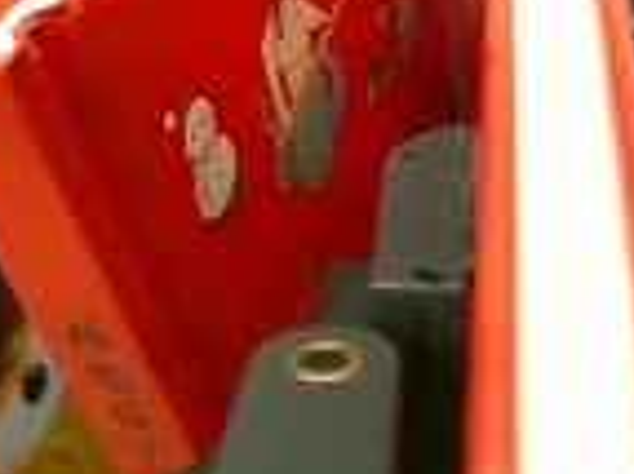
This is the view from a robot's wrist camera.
the camera and the spot at pixel column 121, row 135 less than 4 centimeters apart? (Y/N)
N.
Depth of the spot at pixel column 42, row 46 from the viewer?
7.6 centimeters.
Looking at this photo, what's the depth of the spot at pixel column 126, row 454?
8.9 centimeters.
Give me the depth of the spot at pixel column 197, row 19.
9.9 centimeters.
